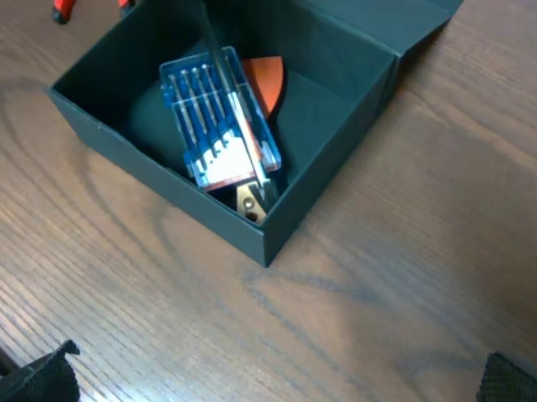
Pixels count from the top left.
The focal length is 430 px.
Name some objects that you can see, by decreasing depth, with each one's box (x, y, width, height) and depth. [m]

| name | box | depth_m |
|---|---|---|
| orange plastic pick | [243, 56, 42, 60] | 0.393 |
| dark green box | [50, 0, 411, 265] | 0.362 |
| blue screwdriver bit set | [159, 47, 122, 145] | 0.347 |

